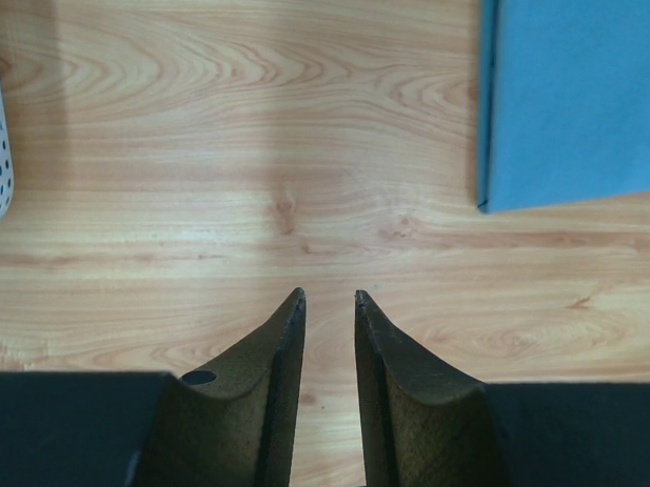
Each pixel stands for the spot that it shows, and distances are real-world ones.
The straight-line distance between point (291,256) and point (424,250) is 0.105 m.
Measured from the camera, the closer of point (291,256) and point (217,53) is point (217,53).
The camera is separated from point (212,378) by 0.072 m.
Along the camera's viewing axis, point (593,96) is 0.294 m out.
